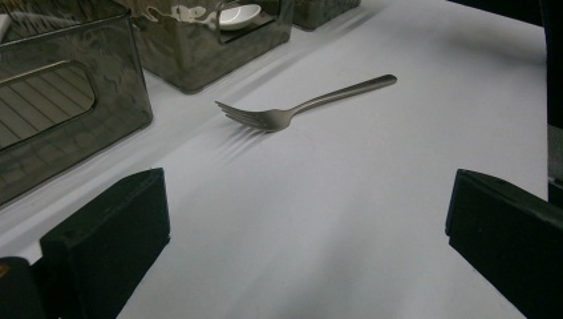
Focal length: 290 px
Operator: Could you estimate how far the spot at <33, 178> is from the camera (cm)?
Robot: 16 cm.
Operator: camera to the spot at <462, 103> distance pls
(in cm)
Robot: 28 cm.
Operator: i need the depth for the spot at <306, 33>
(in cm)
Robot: 33 cm.
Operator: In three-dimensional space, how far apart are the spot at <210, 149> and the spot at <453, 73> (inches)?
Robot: 11 in.
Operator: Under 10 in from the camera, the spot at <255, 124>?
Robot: Yes.
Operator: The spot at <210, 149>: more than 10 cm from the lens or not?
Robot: Yes.
